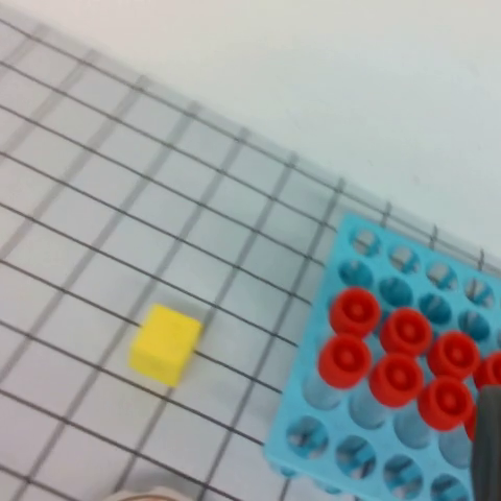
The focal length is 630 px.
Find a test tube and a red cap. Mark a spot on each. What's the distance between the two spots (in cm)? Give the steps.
Test tube: at (344, 360), depth ≈ 37.1 cm
Red cap: at (395, 378), depth ≈ 37.6 cm
Gap in the image plane ≈ 3.2 cm
Depth gap = 37.6 - 37.1 = 0.5 cm
Total distance = √(gap in the image plane² + depth gap²) = √(3.2² + 0.5²) = 3.2 cm
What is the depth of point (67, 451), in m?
0.388
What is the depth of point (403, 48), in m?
0.458
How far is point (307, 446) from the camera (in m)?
0.390
